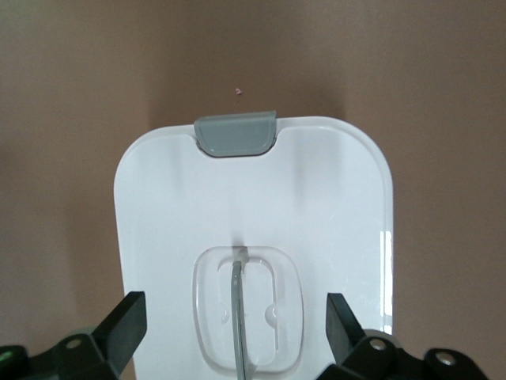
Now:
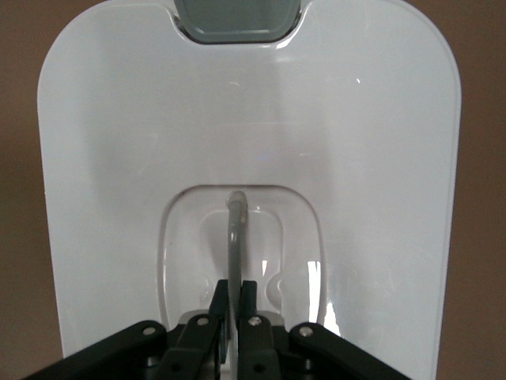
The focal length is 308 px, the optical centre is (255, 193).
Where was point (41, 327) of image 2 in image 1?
[66, 93]
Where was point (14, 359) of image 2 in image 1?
[37, 128]
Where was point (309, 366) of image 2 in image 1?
on the gripper
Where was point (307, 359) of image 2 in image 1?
on the gripper
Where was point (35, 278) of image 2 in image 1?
[66, 36]
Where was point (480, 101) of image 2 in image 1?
out of view
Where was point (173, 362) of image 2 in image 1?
on the gripper
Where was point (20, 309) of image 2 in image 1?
[47, 72]
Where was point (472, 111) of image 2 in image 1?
out of view
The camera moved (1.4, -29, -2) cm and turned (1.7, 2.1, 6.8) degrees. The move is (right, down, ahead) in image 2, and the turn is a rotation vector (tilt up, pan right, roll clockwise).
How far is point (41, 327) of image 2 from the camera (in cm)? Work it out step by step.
Match in image 1: (66, 93)
Lens distortion: small
Without the rotation = (66, 93) rotated by (-1.7, -2.1, -6.8) degrees = (41, 125)
Disparity in y = 125 − 327 = -202 px
Pixels from centre = 125 − 193 = -68 px
Depth = (focal length × move down − pixels from centre × move ahead) ÷ disparity = (308 × (-29) − (-68) × (-2)) ÷ (-202) = (-8932 − 136) ÷ (-202) = -9068 ÷ (-202) = 44.9 cm
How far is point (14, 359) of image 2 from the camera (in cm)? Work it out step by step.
Match in image 1: (37, 128)
Lens distortion: small
Without the rotation = (37, 128) rotated by (-1.7, -2.1, -6.8) degrees = (15, 163)
Disparity in y = 163 − 359 = -196 px
Pixels from centre = 163 − 193 = -30 px
Depth = (focal length × move down − pixels from centre × move ahead) ÷ disparity = (308 × (-29) − (-30) × (-2)) ÷ (-196) = (-8932 − 60) ÷ (-196) = -8992 ÷ (-196) = 45.9 cm
